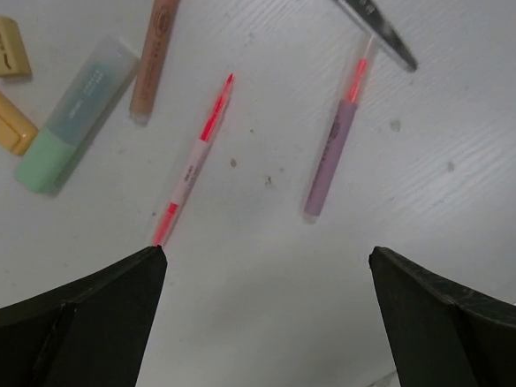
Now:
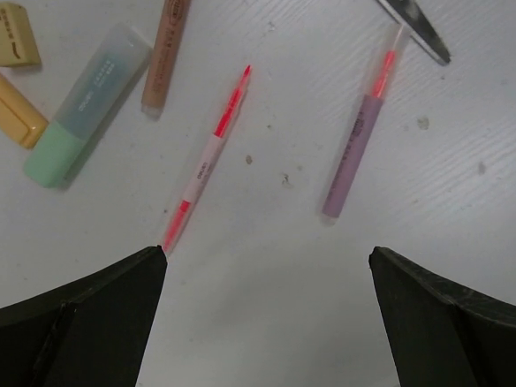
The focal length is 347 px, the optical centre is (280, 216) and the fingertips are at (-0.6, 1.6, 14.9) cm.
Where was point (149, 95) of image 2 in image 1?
[137, 103]
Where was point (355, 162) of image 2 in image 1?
[333, 163]
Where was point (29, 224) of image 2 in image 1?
[19, 230]
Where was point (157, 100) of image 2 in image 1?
[145, 107]
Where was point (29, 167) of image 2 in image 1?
[19, 173]
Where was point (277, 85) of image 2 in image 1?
[259, 92]
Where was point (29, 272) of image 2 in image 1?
[18, 278]
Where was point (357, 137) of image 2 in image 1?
[334, 139]
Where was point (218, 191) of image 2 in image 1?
[204, 193]
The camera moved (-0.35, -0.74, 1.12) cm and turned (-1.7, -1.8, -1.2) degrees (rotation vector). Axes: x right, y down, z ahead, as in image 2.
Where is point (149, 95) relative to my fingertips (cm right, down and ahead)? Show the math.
Match in image 1: (137, 103)
Lens distortion: small
With the camera's turn undone = (137, 103) rotated by (1.7, 1.8, 1.2) degrees = (151, 90)
Parallax in y = 90 − 95 = -5 px, too small to triangulate
Depth ≈ 20.7 cm
Right of the camera = (x − centre x) × depth ÷ focal length = (149 − 280) × 20.7 ÷ 347 = -7.8 cm
Down from the camera = (y − centre y) × depth ÷ focal length = (95 − 216) × 20.7 ÷ 347 = -7.2 cm
From the fingertips = (right, down, depth) − fingertips = (-7.8, -7.2, 20.7) − (-0.6, 1.6, 14.9) = (-7.2, -8.8, 5.8) cm
Between the fingers? no
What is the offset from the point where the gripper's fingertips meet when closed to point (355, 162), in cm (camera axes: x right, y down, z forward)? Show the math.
Match in image 1: (333, 163)
Lens distortion: small, but the point shifts too little to triangulate reliably
Depth ≈ 20.8 cm
Right of the camera = (x − centre x) × depth ÷ focal length = (355 − 280) × 20.8 ÷ 347 = 4.5 cm
Down from the camera = (y − centre y) × depth ÷ focal length = (162 − 216) × 20.8 ÷ 347 = -3.2 cm
From the fingertips = (right, down, depth) − fingertips = (4.5, -3.2, 20.8) − (-0.6, 1.6, 14.9) = (5.1, -4.8, 5.9) cm
Between the fingers? no
